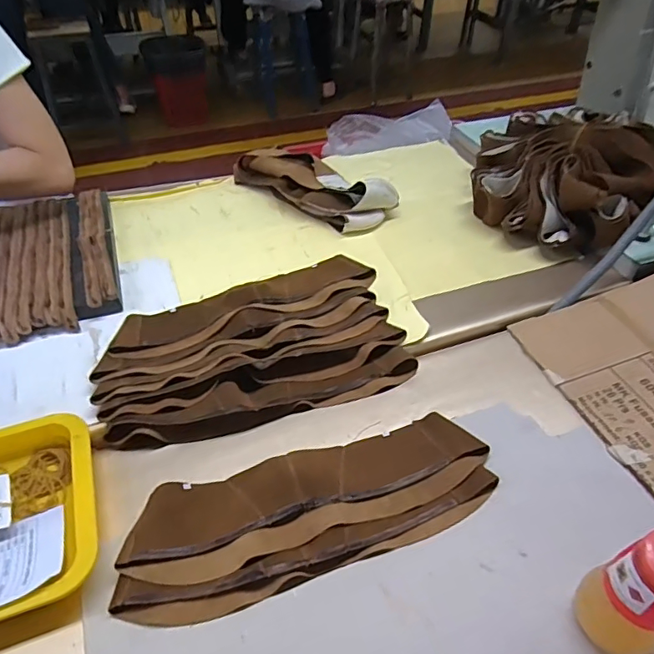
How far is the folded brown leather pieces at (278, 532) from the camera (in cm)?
49.8
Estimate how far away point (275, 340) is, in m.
0.628
